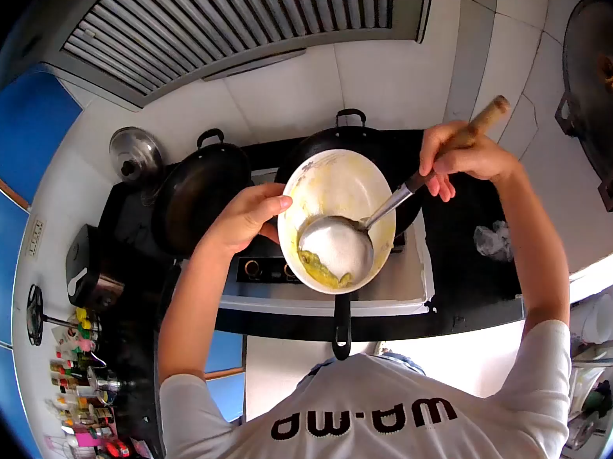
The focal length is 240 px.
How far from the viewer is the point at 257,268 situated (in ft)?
1.983

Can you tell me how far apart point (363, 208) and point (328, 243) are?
0.087 metres

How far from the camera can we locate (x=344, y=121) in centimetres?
64.9

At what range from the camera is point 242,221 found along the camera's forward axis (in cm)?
27.2

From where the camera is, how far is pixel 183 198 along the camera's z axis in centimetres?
59.8

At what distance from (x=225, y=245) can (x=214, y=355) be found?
1.220 meters

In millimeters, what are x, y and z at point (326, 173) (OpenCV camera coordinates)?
(28, -80, 336)

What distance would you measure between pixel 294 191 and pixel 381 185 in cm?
13.5

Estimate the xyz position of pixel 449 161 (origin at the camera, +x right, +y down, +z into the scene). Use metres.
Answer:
(0.137, -0.066, 0.195)

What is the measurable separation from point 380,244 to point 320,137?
334 mm

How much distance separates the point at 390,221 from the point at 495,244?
36.2cm

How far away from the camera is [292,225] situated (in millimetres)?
317

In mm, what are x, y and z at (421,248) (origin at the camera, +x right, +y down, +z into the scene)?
(282, 48, 541)

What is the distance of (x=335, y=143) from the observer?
1.901ft

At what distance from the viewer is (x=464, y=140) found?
0.619ft

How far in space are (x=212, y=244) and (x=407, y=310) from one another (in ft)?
1.494

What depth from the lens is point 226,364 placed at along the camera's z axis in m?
1.181

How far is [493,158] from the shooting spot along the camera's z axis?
18.5 cm
